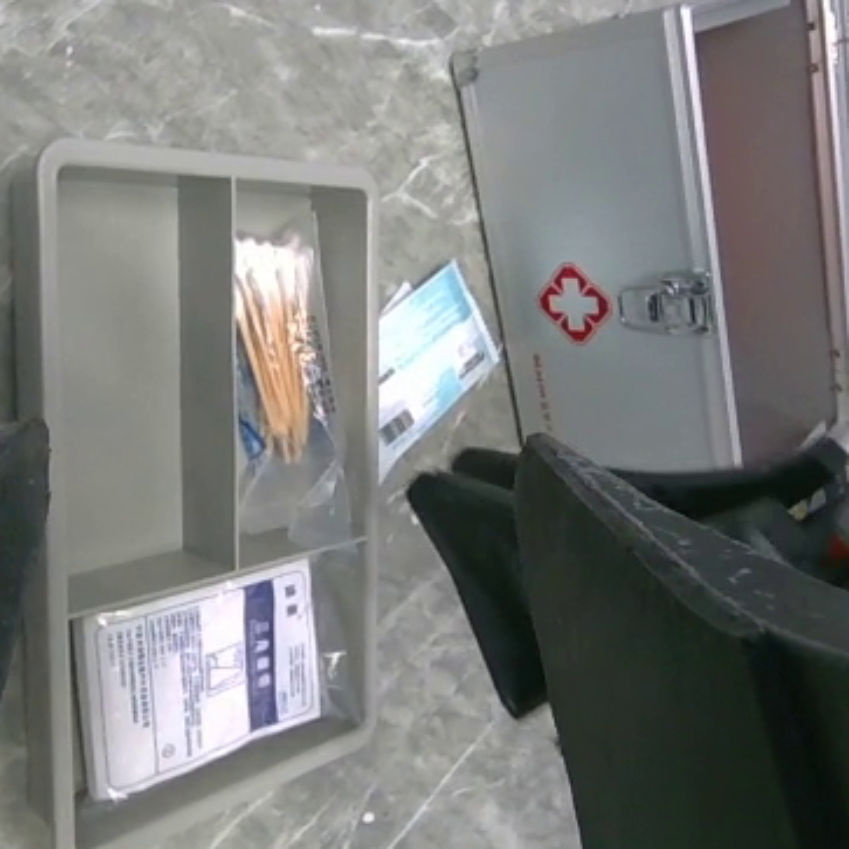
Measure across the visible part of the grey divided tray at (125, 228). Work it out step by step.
True size ≈ 23.2 cm
Edge pixels: (195, 153), (195, 819)
Size in pixels = 819 - 153 = 666 px
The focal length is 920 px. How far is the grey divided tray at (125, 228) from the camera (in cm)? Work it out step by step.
Depth = focal length × true size / size in pixels = 920 × 23.2 / 666 = 32.0 cm
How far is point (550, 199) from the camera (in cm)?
42.4
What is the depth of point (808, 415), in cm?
52.9
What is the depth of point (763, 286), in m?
0.530
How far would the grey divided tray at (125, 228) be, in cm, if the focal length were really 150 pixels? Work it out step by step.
Depth = focal length × true size / size in pixels = 150 × 23.2 / 666 = 5.2 cm
